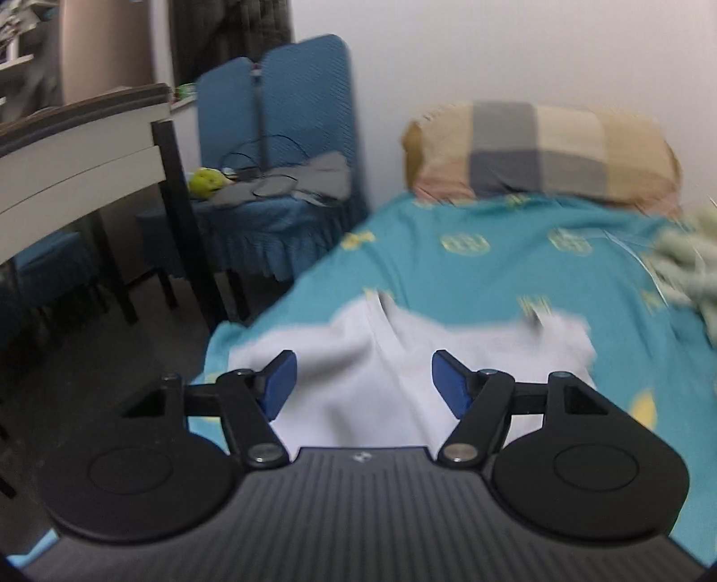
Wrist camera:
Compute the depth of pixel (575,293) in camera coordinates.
36 cm

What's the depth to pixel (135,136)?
48 cm

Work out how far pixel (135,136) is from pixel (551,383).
70 cm

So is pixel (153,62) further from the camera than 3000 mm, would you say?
no

